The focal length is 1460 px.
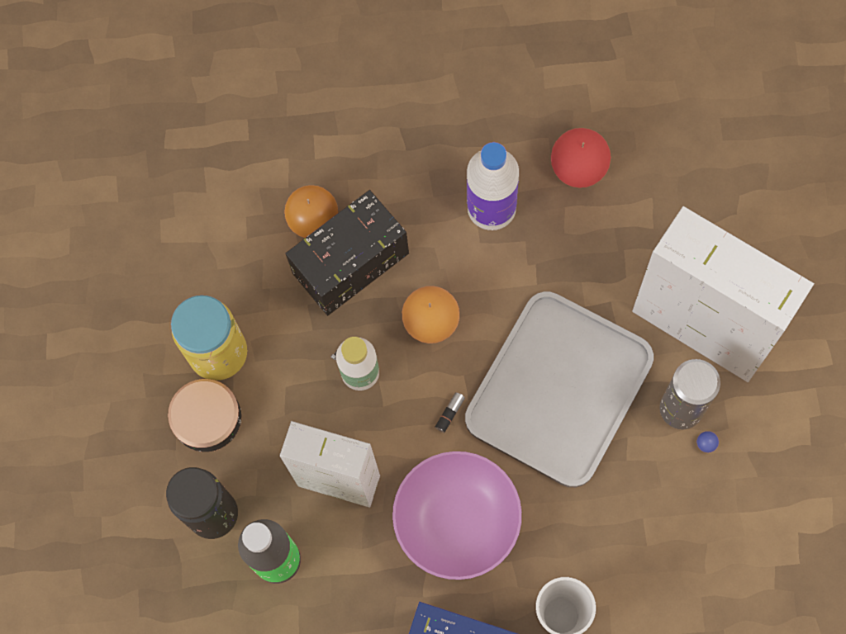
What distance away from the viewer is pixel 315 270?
1.763m

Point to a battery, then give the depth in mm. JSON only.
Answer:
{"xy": [449, 412], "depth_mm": 1773}

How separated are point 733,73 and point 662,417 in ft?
1.559

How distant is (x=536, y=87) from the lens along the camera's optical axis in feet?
6.279

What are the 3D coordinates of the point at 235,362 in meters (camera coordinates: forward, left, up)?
(1.776, 0.227, -0.056)

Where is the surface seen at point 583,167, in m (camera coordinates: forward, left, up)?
(1.811, -0.199, 0.186)

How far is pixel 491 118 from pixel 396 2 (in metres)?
0.213

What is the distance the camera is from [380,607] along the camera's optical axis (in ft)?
5.642

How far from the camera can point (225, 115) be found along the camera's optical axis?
1.917m

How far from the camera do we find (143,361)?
1.819m

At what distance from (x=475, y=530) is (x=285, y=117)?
0.595m

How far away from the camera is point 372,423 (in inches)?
70.33

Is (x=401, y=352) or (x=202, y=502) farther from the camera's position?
(x=401, y=352)

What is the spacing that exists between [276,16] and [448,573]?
0.781 m

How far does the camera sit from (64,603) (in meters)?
1.733

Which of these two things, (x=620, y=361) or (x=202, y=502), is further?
(x=620, y=361)

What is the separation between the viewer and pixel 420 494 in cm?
174.5
